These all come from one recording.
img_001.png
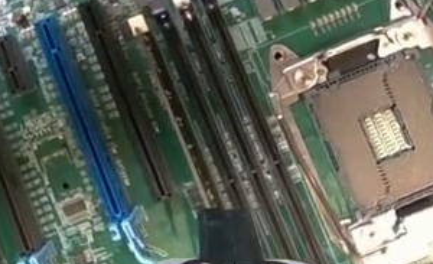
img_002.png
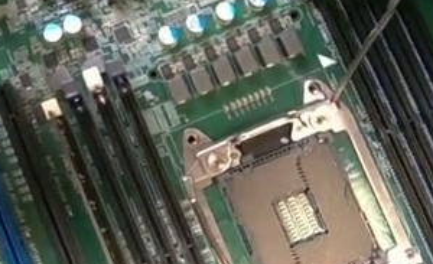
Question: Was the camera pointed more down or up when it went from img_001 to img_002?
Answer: up

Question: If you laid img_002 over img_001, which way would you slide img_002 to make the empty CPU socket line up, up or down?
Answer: up

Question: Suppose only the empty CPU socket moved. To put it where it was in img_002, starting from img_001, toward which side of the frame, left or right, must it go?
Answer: left

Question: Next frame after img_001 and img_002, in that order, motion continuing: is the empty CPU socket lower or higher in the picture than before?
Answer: lower

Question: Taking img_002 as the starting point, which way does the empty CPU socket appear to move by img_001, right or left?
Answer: right

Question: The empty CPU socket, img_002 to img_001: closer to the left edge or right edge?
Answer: right edge

